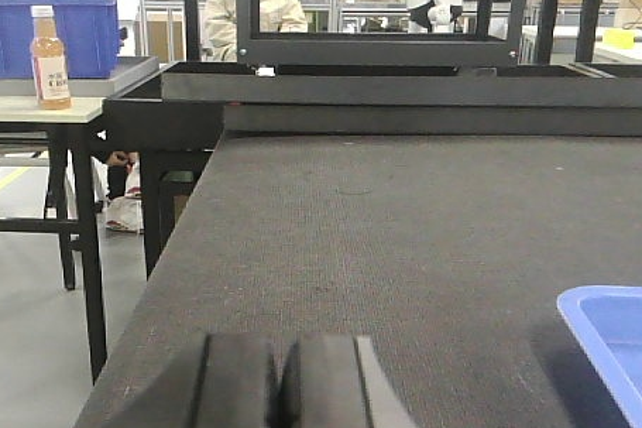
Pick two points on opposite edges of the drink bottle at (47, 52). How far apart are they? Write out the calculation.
Physical span ~ 18.0 cm
Edges: (43, 8), (54, 109)
Span in the image = sqrt((54 - 43)**2 + (109 - 8)**2) = 102 px
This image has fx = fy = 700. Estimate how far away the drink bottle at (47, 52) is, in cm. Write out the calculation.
Depth = focal length * physical span / span in the image = 700 * 18.0 / 102 = 123.5 cm
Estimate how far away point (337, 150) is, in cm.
92.2
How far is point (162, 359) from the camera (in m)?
0.44
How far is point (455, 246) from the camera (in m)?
0.61
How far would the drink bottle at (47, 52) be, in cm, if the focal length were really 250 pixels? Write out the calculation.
Depth = focal length * physical span / span in the image = 250 * 18.0 / 102 = 44.1 cm
